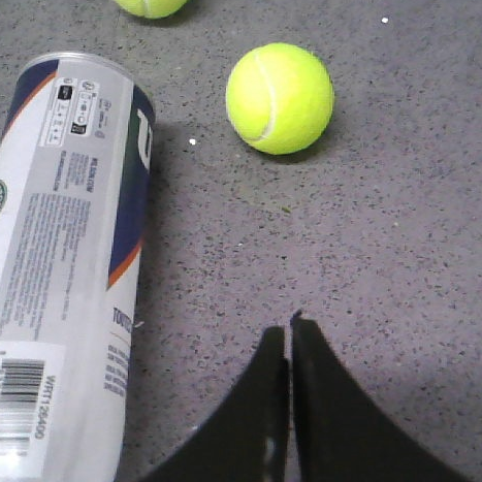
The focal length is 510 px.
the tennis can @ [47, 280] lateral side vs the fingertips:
left
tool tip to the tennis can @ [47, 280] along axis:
84 mm
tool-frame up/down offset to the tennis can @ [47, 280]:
down 22 mm
